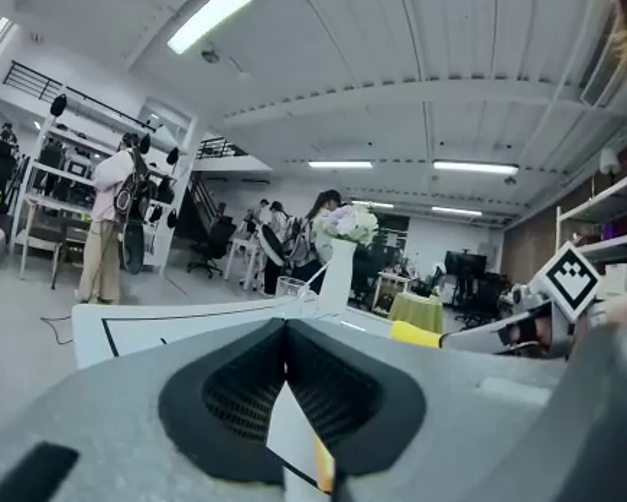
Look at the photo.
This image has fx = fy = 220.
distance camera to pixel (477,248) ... 17 feet.
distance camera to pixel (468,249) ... 17 feet.
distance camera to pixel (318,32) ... 5 feet.
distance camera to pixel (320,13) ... 4 feet.
